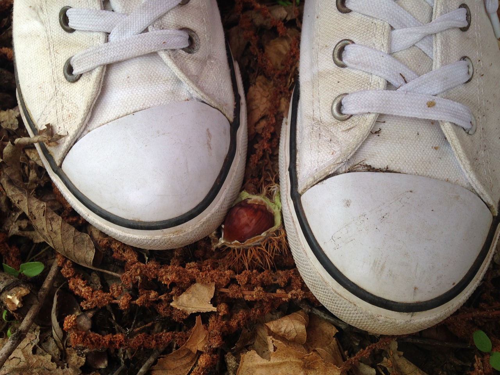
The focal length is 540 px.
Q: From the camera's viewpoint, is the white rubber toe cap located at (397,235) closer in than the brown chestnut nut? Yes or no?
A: yes
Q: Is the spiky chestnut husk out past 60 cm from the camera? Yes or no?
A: no
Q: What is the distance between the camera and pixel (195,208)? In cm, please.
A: 24.5 cm
